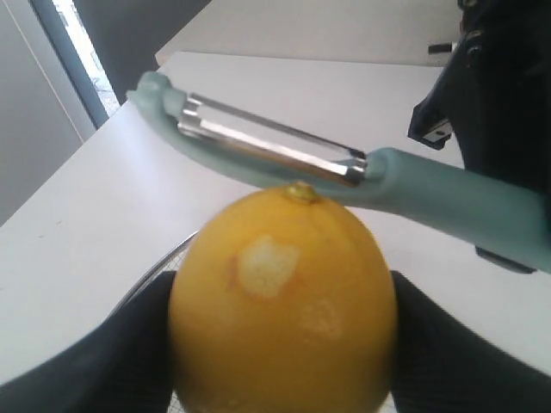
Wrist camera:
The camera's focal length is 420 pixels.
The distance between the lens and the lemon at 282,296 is 0.082m.
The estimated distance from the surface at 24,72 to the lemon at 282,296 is 0.748m.
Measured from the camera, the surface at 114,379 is 0.070m away.
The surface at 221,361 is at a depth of 0.082m.
